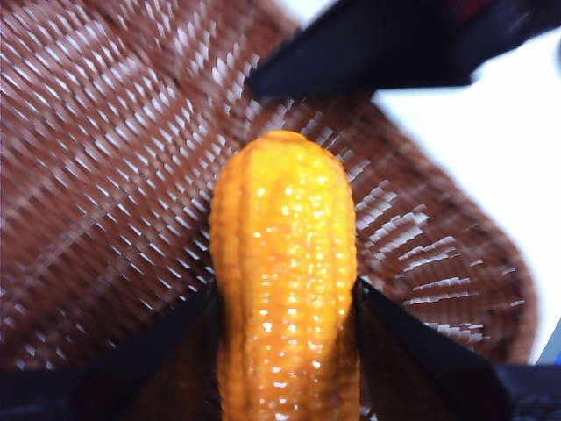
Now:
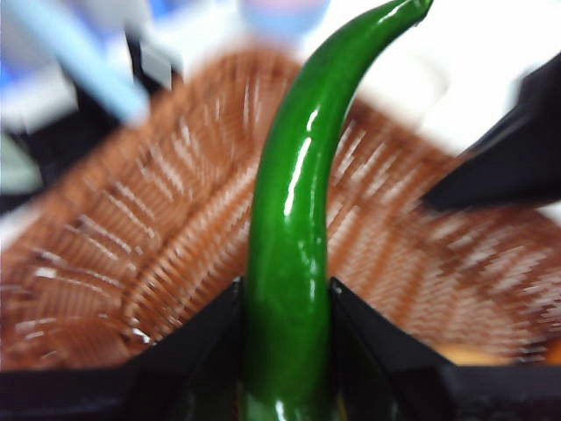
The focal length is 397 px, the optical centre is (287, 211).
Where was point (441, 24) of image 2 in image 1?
out of view
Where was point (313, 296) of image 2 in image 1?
moved
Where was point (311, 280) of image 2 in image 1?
moved
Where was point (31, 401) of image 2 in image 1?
on the gripper
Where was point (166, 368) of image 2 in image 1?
on the gripper
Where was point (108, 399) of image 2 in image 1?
on the gripper
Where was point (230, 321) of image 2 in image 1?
on the gripper
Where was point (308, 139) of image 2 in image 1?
out of view
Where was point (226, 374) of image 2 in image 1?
on the gripper
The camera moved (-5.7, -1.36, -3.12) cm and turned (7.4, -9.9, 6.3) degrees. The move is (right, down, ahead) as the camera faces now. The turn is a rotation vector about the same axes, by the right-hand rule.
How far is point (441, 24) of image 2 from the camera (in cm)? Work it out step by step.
In image 1: out of view, so can't triangulate
Depth by eye ≈ 62.1 cm
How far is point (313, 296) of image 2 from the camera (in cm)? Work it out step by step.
In image 1: it moved, so can't triangulate
Depth by eye ≈ 11.0 cm
